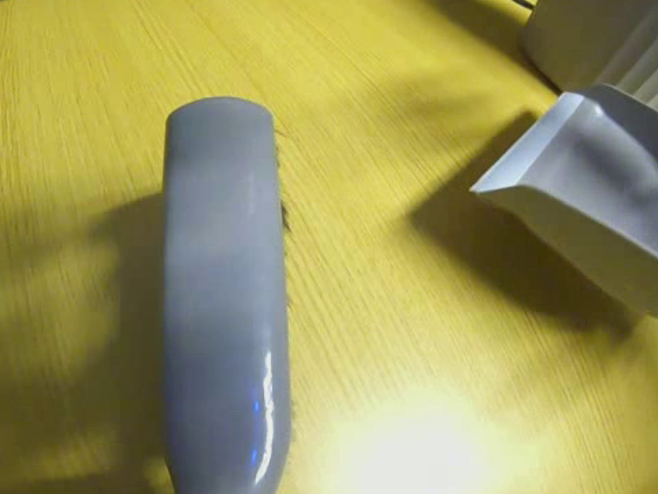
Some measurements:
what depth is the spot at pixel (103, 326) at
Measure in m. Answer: 0.161
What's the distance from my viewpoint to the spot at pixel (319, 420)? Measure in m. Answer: 0.167
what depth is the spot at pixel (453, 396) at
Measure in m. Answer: 0.187
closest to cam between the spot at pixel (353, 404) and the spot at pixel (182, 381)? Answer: spot at pixel (182, 381)
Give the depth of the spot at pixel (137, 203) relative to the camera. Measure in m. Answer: 0.191
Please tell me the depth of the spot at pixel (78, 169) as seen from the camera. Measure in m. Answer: 0.190
